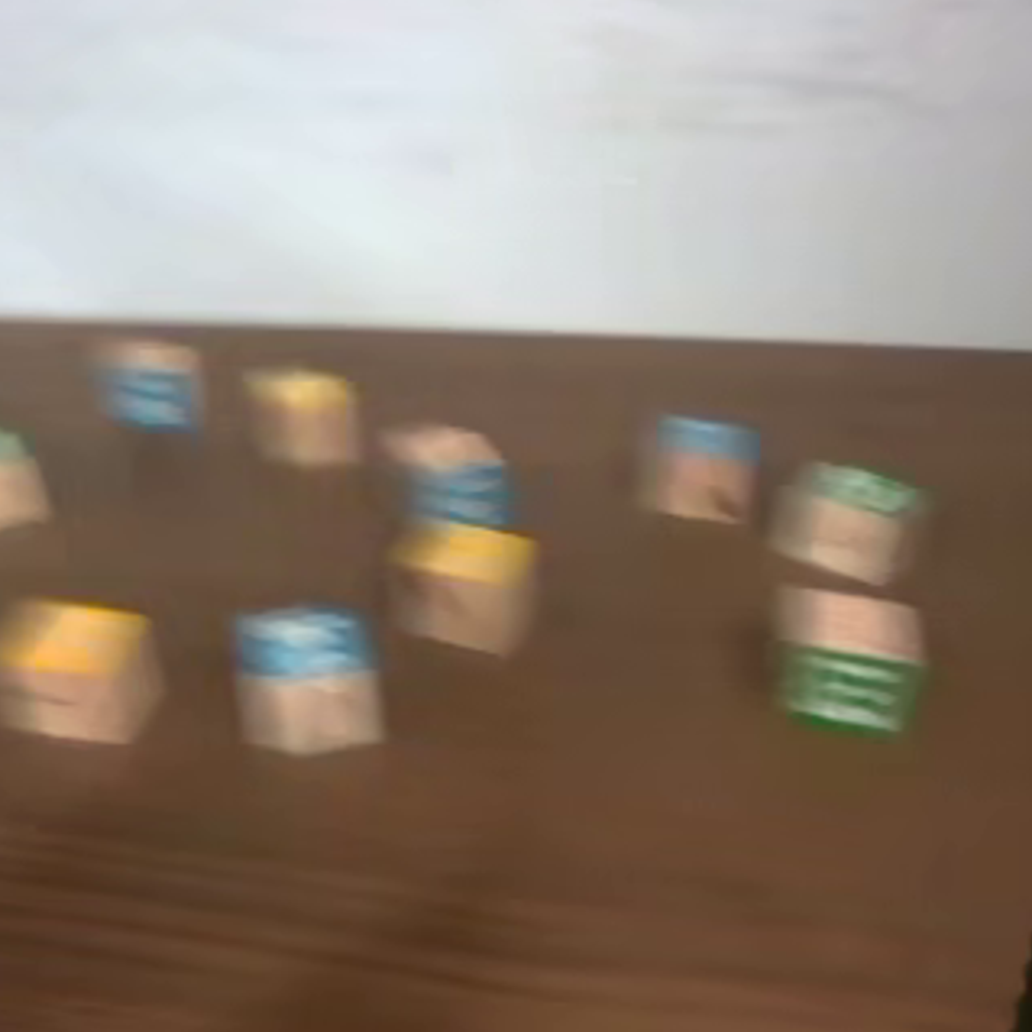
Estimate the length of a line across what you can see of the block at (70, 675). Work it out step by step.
Actual size ~ 4.1 cm
Edges: (64, 736), (78, 607)
Size in pixels = sqrt((78 - 64)**2 + (736 - 607)**2) = 130 px
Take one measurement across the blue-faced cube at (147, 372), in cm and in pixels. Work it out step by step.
Actual size ~ 4.4 cm
Edges: (147, 341), (147, 428)
Size in pixels = 428 - 341 = 87 px
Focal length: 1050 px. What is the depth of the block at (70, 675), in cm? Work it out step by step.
Depth = focal length * actual size / size in pixels = 1050 * 4.1 / 130 = 33.1 cm
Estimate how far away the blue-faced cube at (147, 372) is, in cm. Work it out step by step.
Depth = focal length * actual size / size in pixels = 1050 * 4.4 / 87 = 53.1 cm
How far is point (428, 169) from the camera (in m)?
0.567
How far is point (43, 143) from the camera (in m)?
0.587
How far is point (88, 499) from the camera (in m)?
0.463
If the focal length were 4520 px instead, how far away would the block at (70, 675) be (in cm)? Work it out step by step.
Depth = focal length * actual size / size in pixels = 4520 * 4.1 / 130 = 142.6 cm
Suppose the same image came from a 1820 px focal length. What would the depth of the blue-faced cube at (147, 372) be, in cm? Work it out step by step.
Depth = focal length * actual size / size in pixels = 1820 * 4.4 / 87 = 92.0 cm
